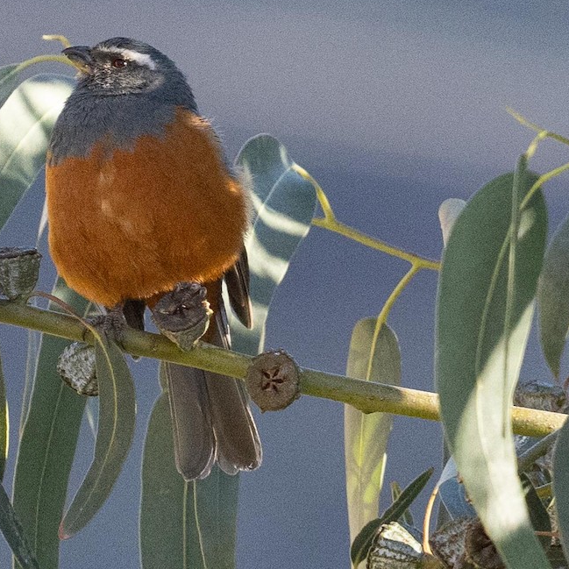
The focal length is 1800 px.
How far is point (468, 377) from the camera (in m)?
0.49
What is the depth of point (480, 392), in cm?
48.9
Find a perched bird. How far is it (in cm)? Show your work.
Pixel: (153, 227)
Edge pixels: (100, 45), (230, 473)
Apparent size = sqrt((230 - 100)**2 + (473 - 45)**2) = 447 px
True size ~ 17.4 cm
Distance = focal length * true size / apparent size = 1800 * 17.4 / 447 = 70.1 cm
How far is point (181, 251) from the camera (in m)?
0.69
